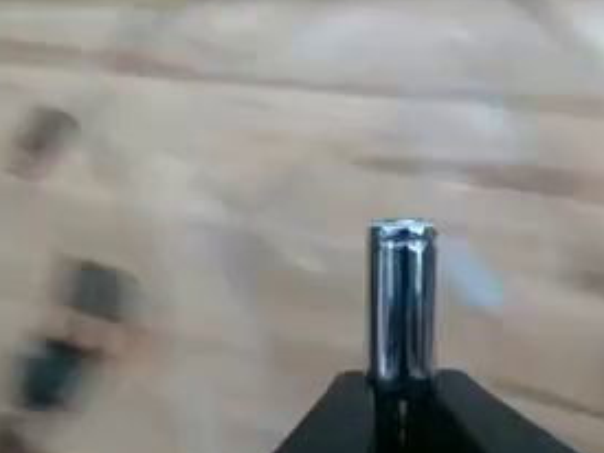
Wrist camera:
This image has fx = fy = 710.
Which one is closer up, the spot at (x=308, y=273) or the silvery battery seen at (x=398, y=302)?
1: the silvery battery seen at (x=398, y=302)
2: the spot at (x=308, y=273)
1
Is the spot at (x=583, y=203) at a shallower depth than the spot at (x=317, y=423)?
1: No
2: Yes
1
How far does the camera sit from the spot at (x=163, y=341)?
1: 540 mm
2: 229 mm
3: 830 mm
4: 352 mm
4
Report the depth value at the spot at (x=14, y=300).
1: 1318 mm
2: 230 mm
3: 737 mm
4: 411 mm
4
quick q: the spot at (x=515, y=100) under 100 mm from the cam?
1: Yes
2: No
2
